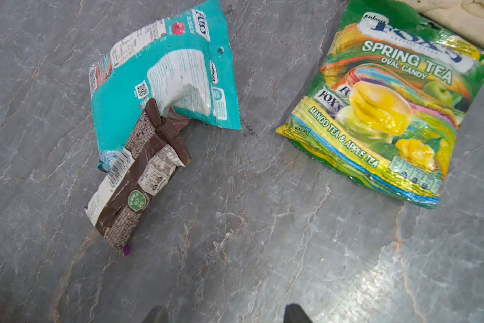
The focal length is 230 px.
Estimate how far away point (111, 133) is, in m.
0.22
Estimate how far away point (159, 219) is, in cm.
22.2
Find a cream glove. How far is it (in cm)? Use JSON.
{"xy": [482, 11], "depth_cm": 21.8}
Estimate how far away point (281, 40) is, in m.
0.25
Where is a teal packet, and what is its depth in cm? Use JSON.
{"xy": [170, 63], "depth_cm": 19.3}
